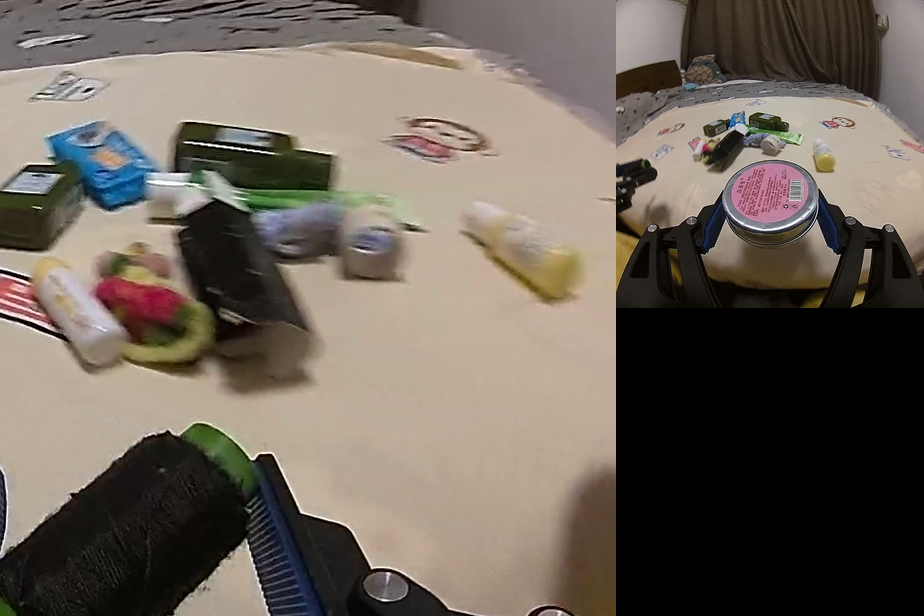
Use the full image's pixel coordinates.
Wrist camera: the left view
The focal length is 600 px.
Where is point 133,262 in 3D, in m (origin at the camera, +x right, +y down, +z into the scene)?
(-0.078, -0.021, 0.262)

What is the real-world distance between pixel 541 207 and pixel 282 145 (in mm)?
201

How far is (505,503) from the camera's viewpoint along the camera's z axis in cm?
21.2

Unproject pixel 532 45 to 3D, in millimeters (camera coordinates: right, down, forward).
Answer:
(708, -744, 1575)

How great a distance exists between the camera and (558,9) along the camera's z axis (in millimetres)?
1444

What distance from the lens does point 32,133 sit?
0.43m

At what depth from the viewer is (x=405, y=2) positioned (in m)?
1.81

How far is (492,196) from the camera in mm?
427

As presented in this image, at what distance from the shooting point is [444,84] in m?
0.67

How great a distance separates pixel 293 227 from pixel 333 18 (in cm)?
78.9

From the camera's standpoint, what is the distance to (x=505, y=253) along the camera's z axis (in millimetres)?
334

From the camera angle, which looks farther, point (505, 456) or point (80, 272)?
point (80, 272)

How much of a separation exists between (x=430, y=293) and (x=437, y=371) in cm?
6.1

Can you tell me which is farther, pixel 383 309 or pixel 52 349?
pixel 383 309

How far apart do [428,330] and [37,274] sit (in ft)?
0.60

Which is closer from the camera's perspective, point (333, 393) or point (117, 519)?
point (117, 519)

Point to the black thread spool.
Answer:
[122, 563]

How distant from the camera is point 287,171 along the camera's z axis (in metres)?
0.37
